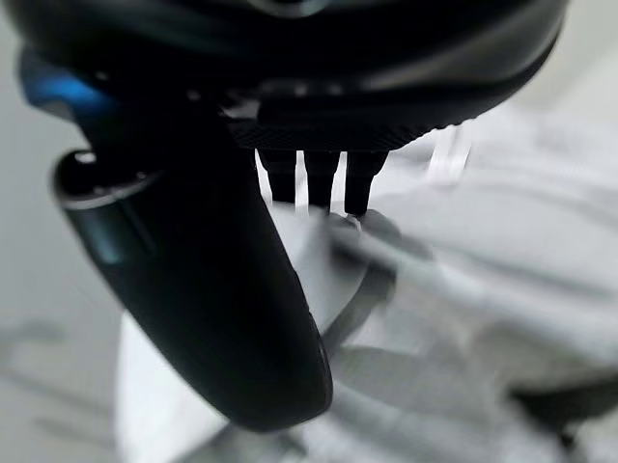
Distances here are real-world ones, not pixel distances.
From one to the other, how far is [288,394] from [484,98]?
9.4cm

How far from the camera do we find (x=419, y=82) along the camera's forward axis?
0.061m

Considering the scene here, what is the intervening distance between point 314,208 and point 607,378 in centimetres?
17.7

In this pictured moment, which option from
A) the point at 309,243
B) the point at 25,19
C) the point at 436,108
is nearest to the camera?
the point at 25,19

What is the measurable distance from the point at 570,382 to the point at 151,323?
0.663 ft

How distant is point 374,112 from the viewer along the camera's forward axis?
0.066 meters

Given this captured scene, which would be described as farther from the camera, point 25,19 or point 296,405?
point 296,405

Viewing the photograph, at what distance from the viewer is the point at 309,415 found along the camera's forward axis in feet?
0.312

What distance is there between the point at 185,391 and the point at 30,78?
0.122 metres

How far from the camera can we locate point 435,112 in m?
0.070

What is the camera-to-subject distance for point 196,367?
76 mm

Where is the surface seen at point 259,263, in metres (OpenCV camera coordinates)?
(-0.012, 0.005, 0.069)

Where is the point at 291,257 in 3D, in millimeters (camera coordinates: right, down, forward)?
(-7, 7, 122)

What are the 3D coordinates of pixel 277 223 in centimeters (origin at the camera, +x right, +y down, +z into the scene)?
(-1.4, -0.8, 13.1)

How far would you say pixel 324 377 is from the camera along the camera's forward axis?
9.6 cm

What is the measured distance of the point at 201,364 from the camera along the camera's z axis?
7.5 centimetres

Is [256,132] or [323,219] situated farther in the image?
[323,219]

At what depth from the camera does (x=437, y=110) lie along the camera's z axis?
2.73 inches

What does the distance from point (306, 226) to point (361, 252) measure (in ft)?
0.088

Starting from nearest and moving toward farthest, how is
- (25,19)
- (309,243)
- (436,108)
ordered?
(25,19), (436,108), (309,243)

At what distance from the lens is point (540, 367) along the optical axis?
14.9 centimetres

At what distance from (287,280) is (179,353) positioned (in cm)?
3.3

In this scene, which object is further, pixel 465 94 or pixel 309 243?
pixel 309 243
